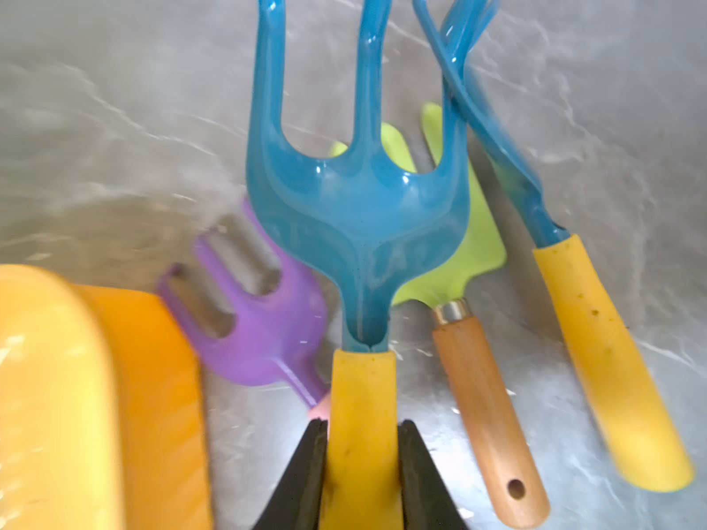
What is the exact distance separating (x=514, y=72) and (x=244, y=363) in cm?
20.0

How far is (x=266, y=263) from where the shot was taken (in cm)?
17.1

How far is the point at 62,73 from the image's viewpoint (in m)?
0.20

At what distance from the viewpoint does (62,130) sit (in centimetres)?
19.7

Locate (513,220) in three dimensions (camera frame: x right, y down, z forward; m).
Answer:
(0.083, -0.022, 0.156)

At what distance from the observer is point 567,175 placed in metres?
0.15

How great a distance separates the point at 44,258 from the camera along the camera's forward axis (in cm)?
19.2

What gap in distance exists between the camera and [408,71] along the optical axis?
0.17m

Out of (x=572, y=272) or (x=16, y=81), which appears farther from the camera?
(x=16, y=81)

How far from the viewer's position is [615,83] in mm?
154

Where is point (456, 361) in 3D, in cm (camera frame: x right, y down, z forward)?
(4.7, 4.1, 13.5)

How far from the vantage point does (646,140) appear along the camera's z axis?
0.493ft

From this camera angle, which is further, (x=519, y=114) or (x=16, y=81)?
(x=16, y=81)

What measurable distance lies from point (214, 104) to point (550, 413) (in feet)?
0.81

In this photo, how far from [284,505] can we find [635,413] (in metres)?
0.14

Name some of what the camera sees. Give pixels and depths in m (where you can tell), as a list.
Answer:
- rake [359,206]
- green fork [473,239]
- purple fork [262,321]: 0.146 m

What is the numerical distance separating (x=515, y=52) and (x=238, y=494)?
10.63 inches
